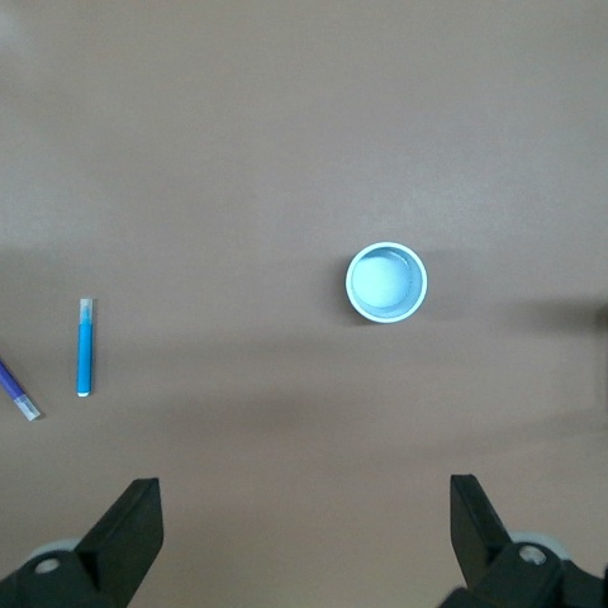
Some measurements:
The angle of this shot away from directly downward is 7°.
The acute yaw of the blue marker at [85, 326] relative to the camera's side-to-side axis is 88°.
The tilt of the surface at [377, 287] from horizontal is 1°.
